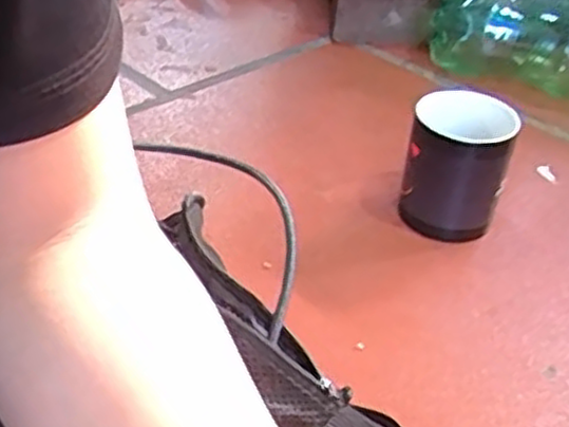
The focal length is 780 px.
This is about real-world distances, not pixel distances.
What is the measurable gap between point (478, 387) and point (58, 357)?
1.132 feet

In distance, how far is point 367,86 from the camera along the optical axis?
898mm

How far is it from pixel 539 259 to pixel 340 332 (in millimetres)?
199

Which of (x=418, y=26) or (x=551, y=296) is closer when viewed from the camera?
(x=551, y=296)

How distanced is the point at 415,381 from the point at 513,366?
0.073m

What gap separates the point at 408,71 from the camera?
2.978 ft

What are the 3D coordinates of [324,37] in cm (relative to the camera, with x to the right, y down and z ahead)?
(4.9, -21.7, 96.6)

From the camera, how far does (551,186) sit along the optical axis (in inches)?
28.90

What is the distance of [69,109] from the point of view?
0.258 meters

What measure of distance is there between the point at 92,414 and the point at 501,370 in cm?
37.1

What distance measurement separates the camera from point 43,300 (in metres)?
0.255

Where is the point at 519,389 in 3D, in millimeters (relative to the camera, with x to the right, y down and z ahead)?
(154, 115, 519)

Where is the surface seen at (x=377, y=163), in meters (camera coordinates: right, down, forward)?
(0.085, -0.046, 0.723)

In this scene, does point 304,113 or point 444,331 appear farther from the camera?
point 304,113

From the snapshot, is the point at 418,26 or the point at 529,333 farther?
the point at 418,26

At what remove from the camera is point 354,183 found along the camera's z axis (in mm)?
694

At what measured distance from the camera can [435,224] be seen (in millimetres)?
630

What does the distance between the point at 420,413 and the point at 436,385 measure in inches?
1.05

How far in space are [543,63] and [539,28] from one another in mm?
63

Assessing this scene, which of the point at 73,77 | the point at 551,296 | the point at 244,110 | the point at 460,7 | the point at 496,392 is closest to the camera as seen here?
the point at 73,77

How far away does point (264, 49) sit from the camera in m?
0.938

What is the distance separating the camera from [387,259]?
2.008 ft

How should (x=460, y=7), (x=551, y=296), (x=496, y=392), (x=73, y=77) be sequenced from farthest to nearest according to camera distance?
1. (x=460, y=7)
2. (x=551, y=296)
3. (x=496, y=392)
4. (x=73, y=77)
